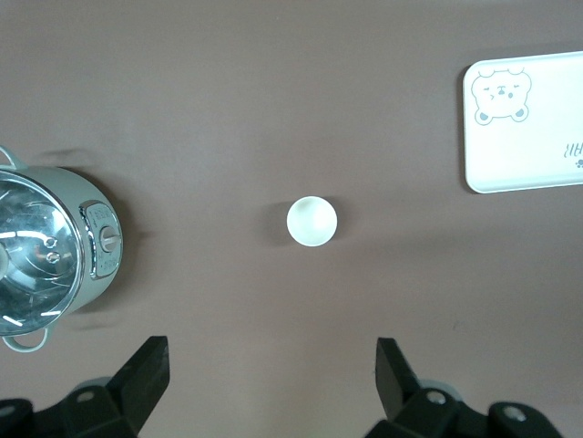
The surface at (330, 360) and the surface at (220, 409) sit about 23.2 cm from each other.
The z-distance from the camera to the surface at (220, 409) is 67.7 cm.
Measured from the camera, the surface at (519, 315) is 65.6 cm away.
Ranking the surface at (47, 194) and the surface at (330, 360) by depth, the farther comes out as the surface at (330, 360).
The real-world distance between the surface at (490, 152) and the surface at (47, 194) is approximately 70.0 cm.
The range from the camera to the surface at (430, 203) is 62.6 cm.
